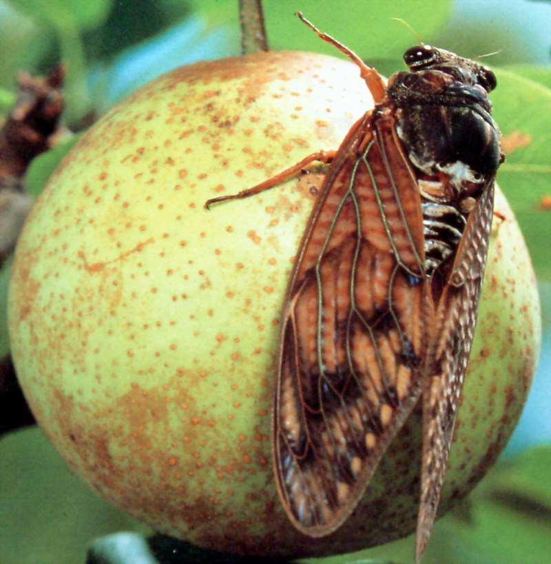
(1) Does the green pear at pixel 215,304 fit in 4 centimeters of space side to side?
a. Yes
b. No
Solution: b
